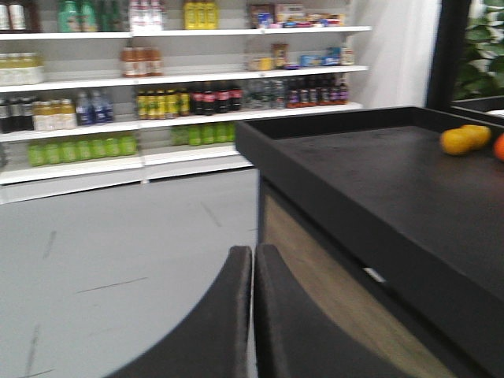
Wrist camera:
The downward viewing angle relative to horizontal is 24 deg.
